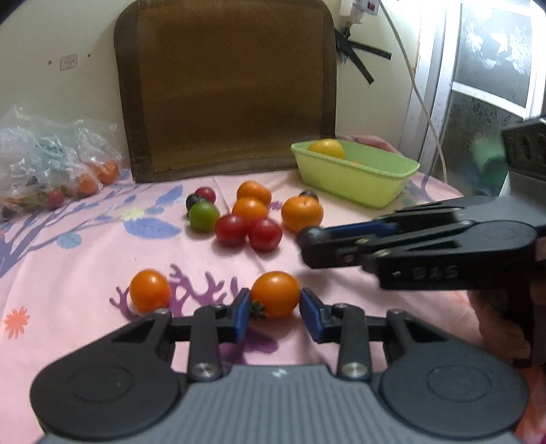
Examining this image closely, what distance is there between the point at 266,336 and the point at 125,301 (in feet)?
0.347

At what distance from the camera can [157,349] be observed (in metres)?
0.069

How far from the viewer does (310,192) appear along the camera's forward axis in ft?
0.922

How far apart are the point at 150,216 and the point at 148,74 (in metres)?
0.240

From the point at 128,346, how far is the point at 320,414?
0.058m

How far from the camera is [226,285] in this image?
0.185 metres

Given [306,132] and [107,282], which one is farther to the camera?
[306,132]

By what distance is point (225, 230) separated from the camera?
8.38 inches

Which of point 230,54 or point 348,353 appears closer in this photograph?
point 348,353

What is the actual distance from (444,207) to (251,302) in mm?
155

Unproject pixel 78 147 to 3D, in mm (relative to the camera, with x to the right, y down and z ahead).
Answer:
(-309, -135, 282)

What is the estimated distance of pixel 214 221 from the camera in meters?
0.232

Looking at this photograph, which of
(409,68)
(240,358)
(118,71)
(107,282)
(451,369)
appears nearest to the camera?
(451,369)

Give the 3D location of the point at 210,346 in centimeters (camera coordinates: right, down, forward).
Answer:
(-2.1, 3.5, 7.1)

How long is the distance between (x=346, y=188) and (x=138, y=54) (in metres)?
0.377

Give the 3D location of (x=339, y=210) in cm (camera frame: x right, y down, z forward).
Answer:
(7.3, -3.0, 30.5)

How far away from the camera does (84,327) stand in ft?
0.425

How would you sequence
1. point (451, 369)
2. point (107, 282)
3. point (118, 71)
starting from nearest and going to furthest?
point (451, 369) → point (107, 282) → point (118, 71)

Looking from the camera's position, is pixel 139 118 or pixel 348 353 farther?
pixel 139 118

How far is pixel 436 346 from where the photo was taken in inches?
2.44

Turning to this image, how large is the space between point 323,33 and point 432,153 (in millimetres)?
421

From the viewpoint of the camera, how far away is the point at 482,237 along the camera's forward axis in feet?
0.298

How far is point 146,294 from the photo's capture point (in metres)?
0.145
